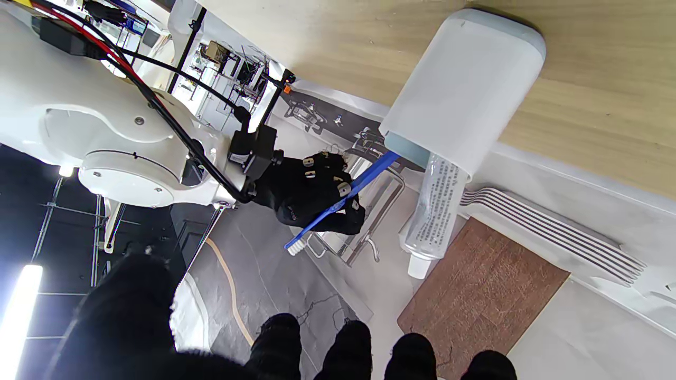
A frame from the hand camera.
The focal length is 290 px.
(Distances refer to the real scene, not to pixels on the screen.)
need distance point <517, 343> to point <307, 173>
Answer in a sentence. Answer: I'd say 42.7 centimeters.
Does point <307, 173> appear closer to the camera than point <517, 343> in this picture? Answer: Yes
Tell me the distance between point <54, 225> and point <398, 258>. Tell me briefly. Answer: Straight line: 469.3 centimeters.
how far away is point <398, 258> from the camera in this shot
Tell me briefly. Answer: About 62.5 centimeters.
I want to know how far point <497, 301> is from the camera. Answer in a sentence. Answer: It's 47.1 centimeters away.
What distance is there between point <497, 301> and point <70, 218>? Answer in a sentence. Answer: I'd say 492.4 centimeters.
